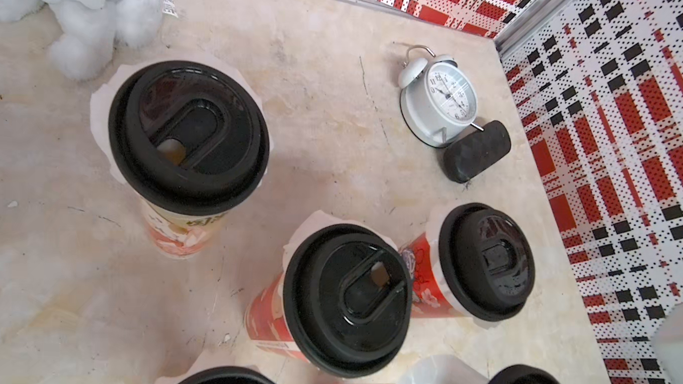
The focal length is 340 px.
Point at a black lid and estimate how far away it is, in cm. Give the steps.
Pixel: (188, 130)
Edge pixels: (188, 62), (188, 214)
Span in pixels = 214 - 62 = 152 px
Physical span ≈ 8.1 cm
Depth = focal length × physical span / span in pixels = 340 × 8.1 / 152 = 18.1 cm
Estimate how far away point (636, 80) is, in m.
0.572
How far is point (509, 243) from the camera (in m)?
0.269
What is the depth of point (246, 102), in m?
0.203
